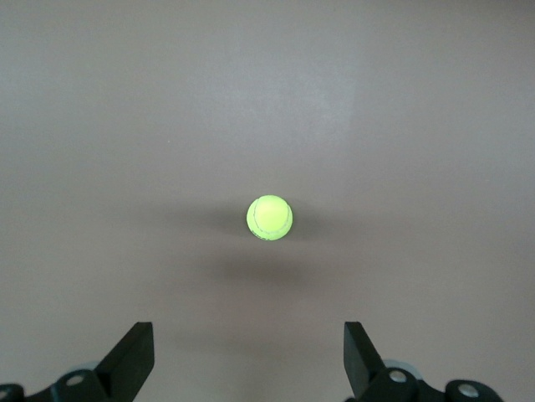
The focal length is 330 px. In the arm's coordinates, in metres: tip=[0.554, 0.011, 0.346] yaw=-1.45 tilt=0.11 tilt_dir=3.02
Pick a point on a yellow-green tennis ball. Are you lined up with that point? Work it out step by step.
Yellow-green tennis ball: pixel (270, 218)
Where the gripper would land: (268, 207)
Offset right in the image ≈ 0.003 m
Offset up in the image ≈ -0.015 m
Image right, in the arm's axes = (cos(yaw), sin(yaw)) = (cos(-1.45), sin(-1.45)) = (0.121, -0.993)
Image up, in the arm's axes = (-sin(yaw), cos(yaw)) = (0.993, 0.121)
Move = offset right · image right + offset up · image up = 0.003 · (0.121, -0.993) + (-0.015) · (0.993, 0.121) = (-0.015, -0.005) m
Goal = tip + move = (0.554, 0.011) + (-0.015, -0.005) = (0.539, 0.006) m
Length of the move = √((-0.015)² + (-0.005)²) = 0.016 m
Lined up (within 0.02 m)? 0.016 < 0.02, so yes
